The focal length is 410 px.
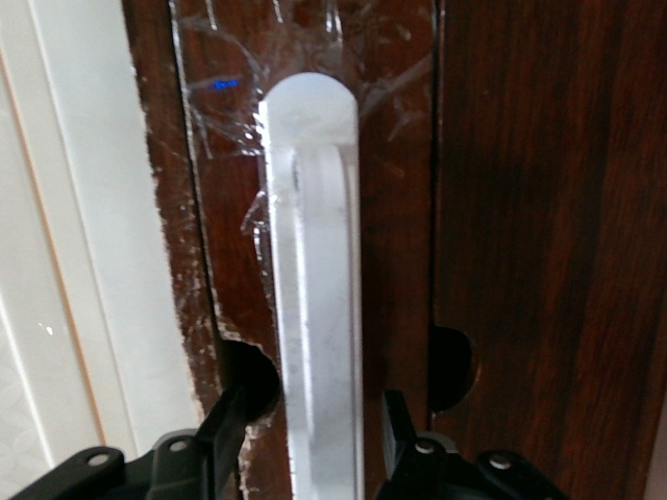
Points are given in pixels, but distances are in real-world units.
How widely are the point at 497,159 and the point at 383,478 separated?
0.475ft

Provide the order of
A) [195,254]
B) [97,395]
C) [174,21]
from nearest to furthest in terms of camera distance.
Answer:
[174,21] < [195,254] < [97,395]

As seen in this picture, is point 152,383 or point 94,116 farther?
point 152,383

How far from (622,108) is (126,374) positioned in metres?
0.214

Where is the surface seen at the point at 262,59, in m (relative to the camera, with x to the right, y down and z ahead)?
(-0.023, -0.061, 0.125)

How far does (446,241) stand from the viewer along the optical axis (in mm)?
152

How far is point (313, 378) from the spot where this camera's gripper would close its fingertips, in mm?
23

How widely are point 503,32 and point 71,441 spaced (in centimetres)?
22.7

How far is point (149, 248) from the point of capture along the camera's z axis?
145 millimetres

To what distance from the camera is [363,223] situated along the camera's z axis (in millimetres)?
145

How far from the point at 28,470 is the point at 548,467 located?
23.2 cm

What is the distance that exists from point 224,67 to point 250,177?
0.113ft

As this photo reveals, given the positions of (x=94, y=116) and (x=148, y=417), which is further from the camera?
(x=148, y=417)

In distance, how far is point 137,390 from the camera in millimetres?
162

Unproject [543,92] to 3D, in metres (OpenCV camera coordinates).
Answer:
(0.073, -0.057, 0.141)

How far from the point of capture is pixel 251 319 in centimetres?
15.0

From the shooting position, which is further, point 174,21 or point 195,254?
point 195,254

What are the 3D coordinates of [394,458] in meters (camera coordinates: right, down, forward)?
(0.017, 0.059, 0.116)

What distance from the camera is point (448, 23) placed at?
0.427ft

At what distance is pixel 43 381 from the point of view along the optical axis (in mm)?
158

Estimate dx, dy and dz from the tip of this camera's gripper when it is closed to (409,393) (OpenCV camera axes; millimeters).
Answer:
(42, 5, 5)

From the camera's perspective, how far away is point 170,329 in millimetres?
156

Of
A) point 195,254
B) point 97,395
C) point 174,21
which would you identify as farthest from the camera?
point 97,395

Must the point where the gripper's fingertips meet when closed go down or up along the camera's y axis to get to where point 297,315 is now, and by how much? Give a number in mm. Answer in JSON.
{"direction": "up", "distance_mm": 32}

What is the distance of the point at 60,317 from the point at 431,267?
141 mm

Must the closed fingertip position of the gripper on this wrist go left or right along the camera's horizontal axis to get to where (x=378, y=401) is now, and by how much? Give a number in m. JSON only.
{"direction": "right", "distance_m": 0.030}

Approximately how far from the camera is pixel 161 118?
127 mm
